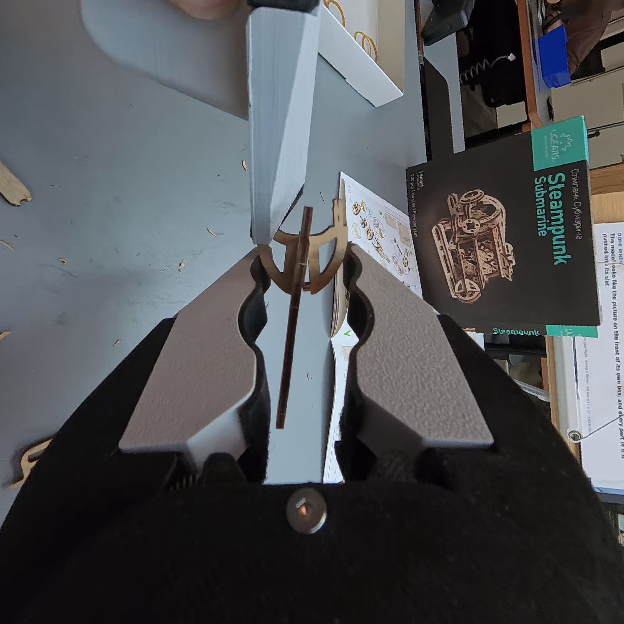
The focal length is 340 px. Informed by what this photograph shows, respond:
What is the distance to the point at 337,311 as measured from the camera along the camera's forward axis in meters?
0.287

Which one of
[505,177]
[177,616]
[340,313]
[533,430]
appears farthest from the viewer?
[505,177]

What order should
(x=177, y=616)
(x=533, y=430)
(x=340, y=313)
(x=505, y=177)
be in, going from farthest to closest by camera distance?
(x=505, y=177)
(x=340, y=313)
(x=533, y=430)
(x=177, y=616)

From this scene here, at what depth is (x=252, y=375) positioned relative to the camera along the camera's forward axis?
0.079 metres

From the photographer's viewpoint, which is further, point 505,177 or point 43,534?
point 505,177

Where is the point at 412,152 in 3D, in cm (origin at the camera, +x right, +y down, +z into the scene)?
(13.0, -20.7, 41.4)

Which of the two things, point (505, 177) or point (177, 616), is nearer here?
point (177, 616)

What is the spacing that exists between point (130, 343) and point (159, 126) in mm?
119

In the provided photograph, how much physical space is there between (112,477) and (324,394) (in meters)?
0.231

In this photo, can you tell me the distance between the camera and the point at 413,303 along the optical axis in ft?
0.327

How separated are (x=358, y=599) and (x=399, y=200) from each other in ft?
1.286

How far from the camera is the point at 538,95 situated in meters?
1.415

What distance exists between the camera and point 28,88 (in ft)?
0.445

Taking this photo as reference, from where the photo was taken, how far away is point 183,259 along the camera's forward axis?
7.53 inches

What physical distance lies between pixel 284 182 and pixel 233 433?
68mm

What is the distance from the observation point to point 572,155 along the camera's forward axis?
0.291 m

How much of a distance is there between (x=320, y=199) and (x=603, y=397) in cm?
38.4

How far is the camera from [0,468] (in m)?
0.138

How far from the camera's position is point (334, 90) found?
29.5 cm

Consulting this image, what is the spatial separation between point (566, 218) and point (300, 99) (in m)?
0.325

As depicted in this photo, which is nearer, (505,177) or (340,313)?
(340,313)

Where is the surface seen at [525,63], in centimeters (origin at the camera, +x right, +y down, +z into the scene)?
(91.8, -107.0, 133.7)

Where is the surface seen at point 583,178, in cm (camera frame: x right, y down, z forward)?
(24.2, -12.0, 28.8)
